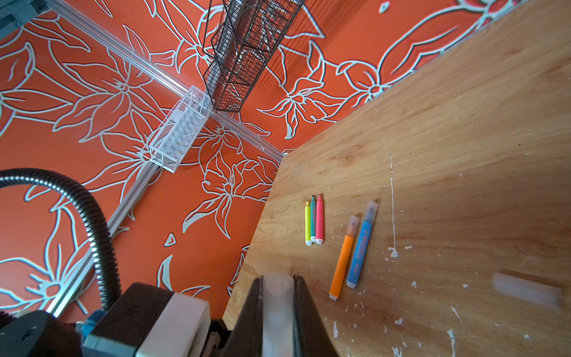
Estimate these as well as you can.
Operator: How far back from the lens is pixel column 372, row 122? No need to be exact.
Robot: 469 millimetres
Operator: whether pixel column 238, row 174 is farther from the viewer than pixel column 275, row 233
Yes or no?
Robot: yes
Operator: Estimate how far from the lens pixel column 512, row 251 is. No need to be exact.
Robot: 189 millimetres
